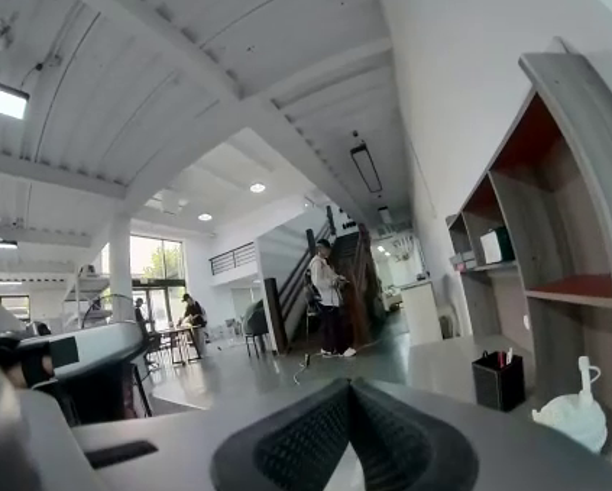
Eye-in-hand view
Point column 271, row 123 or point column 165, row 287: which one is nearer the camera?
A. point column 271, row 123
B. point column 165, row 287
A.
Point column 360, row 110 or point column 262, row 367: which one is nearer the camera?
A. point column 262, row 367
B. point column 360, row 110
B.
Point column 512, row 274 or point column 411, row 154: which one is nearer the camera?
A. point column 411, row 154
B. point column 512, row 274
B.
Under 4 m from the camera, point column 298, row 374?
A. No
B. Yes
B.
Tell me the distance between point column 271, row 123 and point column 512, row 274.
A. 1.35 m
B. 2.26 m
B.
